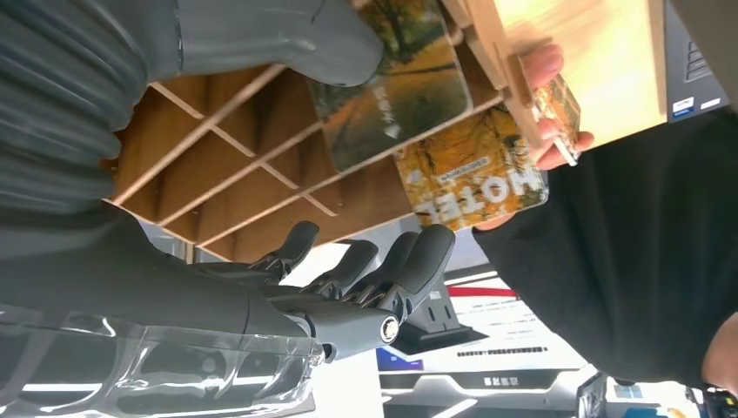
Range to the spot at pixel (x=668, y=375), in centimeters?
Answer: The depth is 55 centimeters.
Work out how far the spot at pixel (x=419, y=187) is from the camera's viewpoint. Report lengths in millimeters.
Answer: The spot at pixel (x=419, y=187) sits about 177 millimeters away.
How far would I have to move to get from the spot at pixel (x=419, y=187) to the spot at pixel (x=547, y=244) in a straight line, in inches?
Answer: My estimate is 20 inches.
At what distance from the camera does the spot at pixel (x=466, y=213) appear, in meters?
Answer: Somewhere near 0.17 meters.
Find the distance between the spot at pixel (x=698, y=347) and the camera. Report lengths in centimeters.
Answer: It's 54 centimeters away.
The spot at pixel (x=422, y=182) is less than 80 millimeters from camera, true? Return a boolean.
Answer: false
